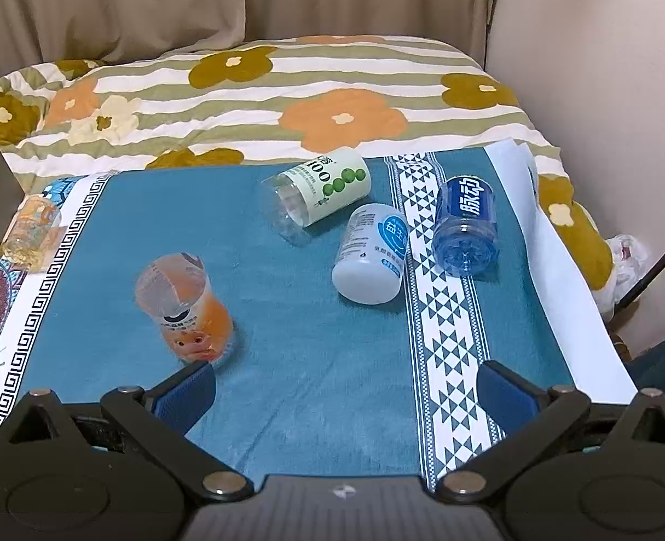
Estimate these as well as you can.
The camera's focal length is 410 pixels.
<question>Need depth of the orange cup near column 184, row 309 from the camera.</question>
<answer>About 0.27 m.</answer>
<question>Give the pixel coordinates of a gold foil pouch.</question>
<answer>I can't answer that: there isn't a gold foil pouch in the photo.</answer>
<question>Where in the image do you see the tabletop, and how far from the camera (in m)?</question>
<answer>column 315, row 391, 0.32 m</answer>
